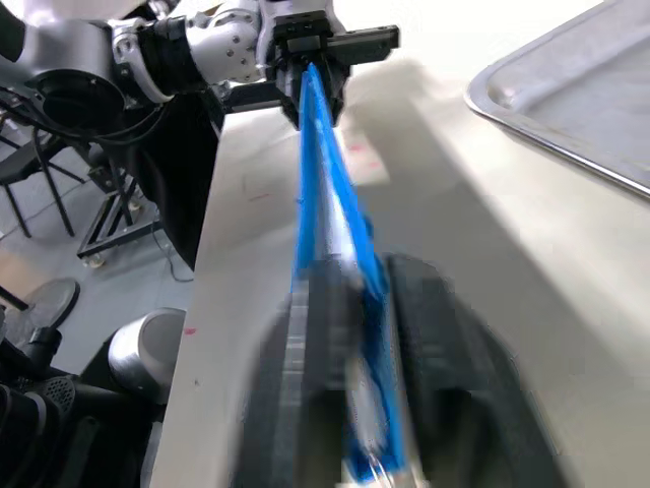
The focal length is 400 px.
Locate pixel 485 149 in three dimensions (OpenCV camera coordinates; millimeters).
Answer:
(93, -53, 229)

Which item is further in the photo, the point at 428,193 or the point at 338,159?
the point at 428,193

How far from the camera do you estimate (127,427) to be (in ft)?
1.074

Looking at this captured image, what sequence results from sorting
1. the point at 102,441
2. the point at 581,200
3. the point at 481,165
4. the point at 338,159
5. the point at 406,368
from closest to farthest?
the point at 406,368, the point at 338,159, the point at 581,200, the point at 481,165, the point at 102,441

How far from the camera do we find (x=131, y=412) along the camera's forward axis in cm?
34.1

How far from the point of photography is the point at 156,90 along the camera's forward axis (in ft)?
1.101

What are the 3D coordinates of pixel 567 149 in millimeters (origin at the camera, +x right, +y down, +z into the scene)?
(122, -46, 198)

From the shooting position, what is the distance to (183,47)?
1.041 ft

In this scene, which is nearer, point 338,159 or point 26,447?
point 338,159

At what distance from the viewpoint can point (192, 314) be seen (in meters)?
0.231

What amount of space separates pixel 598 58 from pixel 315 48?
0.181 m

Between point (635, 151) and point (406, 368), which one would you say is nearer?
point (406, 368)

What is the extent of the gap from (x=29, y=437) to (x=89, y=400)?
51 mm

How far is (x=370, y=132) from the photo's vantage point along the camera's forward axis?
29.8cm

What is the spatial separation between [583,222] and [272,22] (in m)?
0.206

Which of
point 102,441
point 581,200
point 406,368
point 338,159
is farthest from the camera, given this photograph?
point 102,441

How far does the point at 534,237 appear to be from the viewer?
17.4 cm

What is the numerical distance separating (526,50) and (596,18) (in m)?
0.046

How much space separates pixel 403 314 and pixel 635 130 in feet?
0.666

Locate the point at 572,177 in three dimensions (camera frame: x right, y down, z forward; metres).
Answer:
(0.120, -0.031, 0.190)

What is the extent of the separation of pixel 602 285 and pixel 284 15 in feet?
0.740

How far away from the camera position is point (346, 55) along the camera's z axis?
24.7 centimetres

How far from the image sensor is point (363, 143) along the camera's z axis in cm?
29.0
